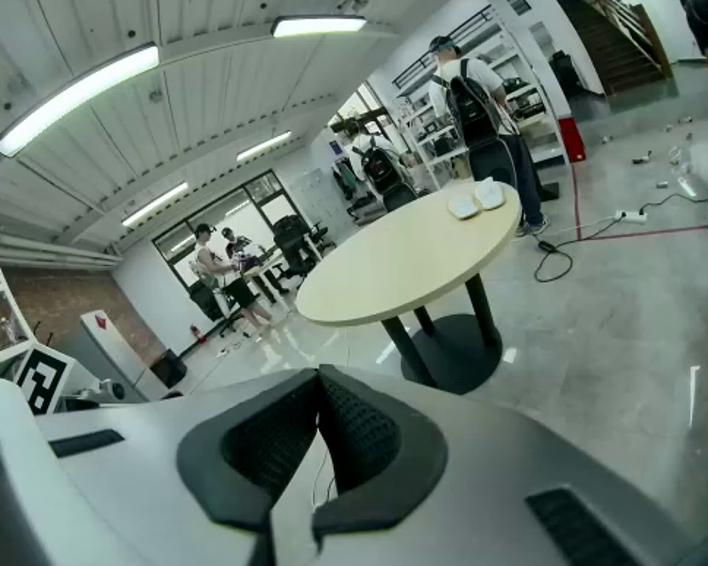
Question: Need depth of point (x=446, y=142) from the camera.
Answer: approx. 304.5 centimeters

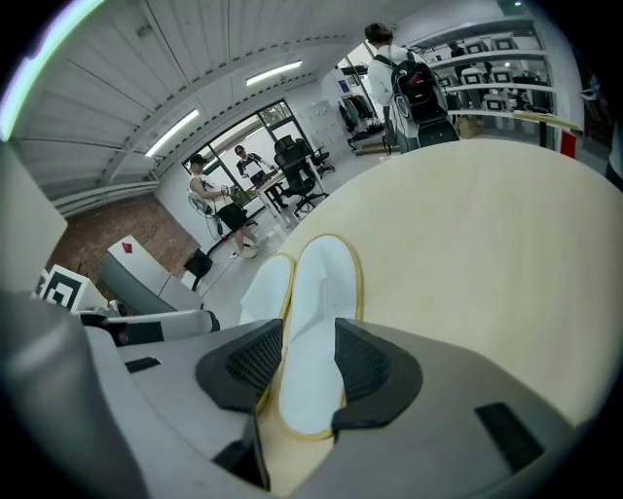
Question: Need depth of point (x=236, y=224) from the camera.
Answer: approx. 209.2 centimeters

